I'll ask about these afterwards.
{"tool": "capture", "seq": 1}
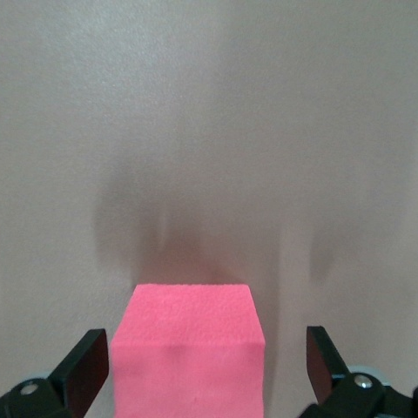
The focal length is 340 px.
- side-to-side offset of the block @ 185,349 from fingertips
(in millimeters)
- left 5 mm
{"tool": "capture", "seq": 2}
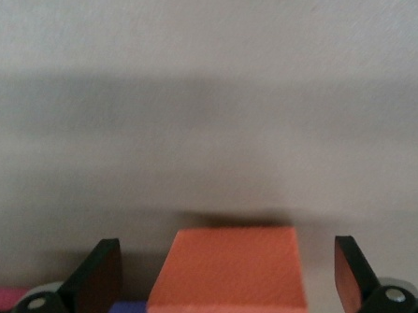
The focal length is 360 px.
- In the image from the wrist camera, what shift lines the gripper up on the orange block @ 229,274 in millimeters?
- right 2 mm, down 3 mm
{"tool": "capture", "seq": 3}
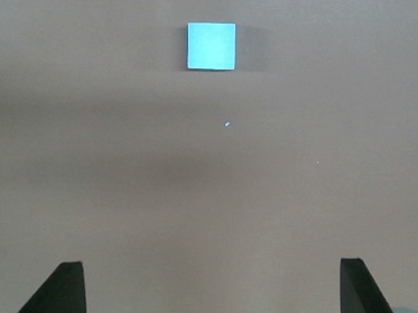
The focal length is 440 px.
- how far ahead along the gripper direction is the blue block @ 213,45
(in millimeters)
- 407 mm
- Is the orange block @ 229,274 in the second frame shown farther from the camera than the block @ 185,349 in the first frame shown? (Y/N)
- Y
